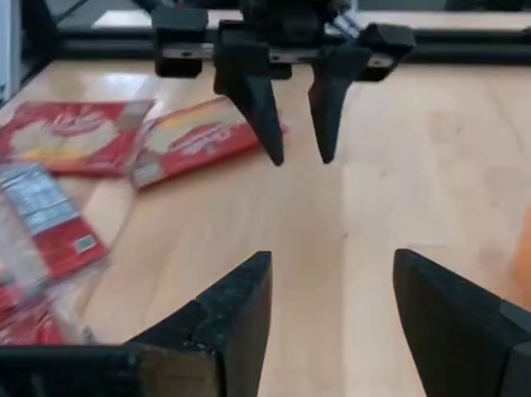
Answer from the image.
(1) How far does the TCP still need to travel forward to reach the level of the popcorn bag at [77, 137]? Measure in centimeters.
Solution: about 30.5cm
(2) Sideways, where's the popcorn bag at [77, 137] compared to the fingertips? Measure in centimeters.
Solution: left: 23.8cm
